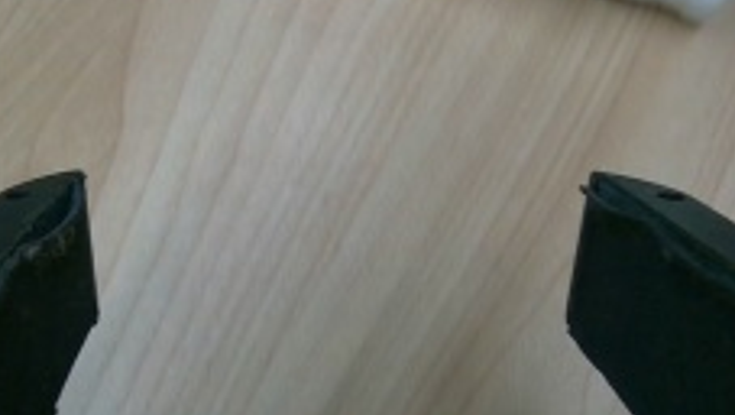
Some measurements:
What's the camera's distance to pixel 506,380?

About 13.7 cm.

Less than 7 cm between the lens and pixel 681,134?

No.

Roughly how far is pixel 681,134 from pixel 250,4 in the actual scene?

About 10.7 cm apart.

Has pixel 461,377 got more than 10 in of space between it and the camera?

No.

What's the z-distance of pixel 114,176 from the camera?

That's 16.5 cm.

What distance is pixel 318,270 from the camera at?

Somewhere near 15.0 cm.

